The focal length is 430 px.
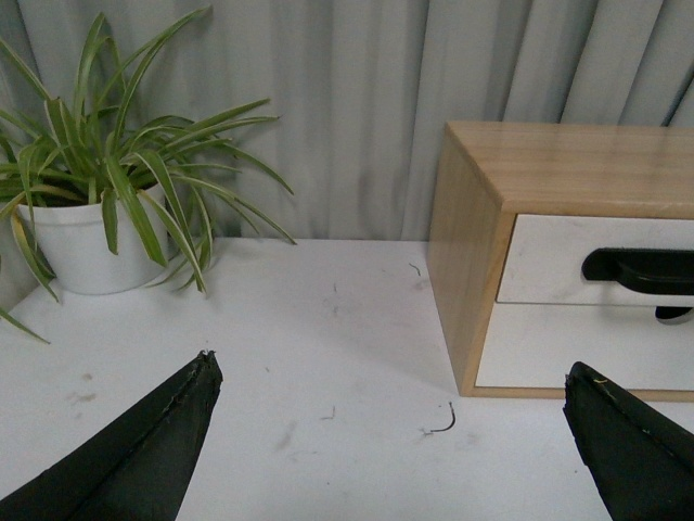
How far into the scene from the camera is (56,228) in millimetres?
487

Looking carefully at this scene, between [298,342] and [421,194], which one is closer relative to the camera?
[298,342]

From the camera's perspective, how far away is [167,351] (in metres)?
0.479

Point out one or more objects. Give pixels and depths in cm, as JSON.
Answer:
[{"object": "white pot", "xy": [92, 244], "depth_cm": 50.9}, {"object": "drawer", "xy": [542, 262], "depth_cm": 34.1}]

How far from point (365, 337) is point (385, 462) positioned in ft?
0.545

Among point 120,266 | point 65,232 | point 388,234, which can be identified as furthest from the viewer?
point 388,234

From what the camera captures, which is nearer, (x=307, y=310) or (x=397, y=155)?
(x=307, y=310)

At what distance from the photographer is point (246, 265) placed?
637 mm

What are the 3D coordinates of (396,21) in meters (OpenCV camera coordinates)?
(0.060, -0.298, 0.522)

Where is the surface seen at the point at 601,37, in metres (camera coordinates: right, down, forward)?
(0.305, -0.275, 0.514)

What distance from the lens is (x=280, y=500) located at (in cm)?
33.6

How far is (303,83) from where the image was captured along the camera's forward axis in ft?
1.884

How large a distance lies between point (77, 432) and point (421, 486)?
306 millimetres

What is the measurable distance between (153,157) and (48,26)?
0.247m

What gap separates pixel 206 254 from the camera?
607mm

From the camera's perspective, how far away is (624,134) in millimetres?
520

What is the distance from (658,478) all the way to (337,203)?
2.020 ft

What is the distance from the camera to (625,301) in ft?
1.178
